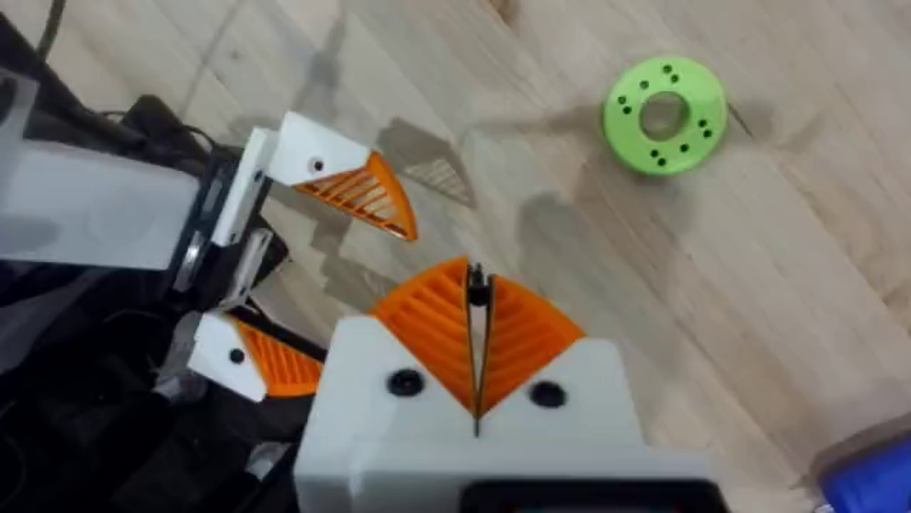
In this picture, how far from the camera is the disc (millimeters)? 392 mm.
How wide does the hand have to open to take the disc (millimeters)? 89 mm.
